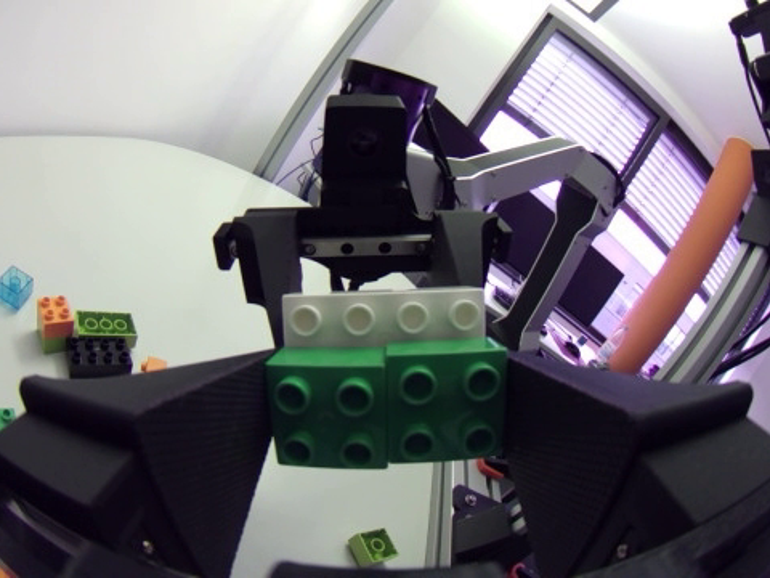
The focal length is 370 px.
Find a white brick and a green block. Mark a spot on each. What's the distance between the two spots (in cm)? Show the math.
White brick: pixel (389, 315), depth ≈ 11.3 cm
Green block: pixel (397, 400), depth ≈ 9.7 cm
Offset across the image ≈ 2.2 cm
Depth offset = 11.3 - 9.7 = 1.6 cm
Total distance = √(offset across the image² + depth offset²) = √(2.2² + 1.6²) = 2.7 cm
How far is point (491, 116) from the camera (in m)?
2.204
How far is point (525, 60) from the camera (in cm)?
207.2
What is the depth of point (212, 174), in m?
0.819
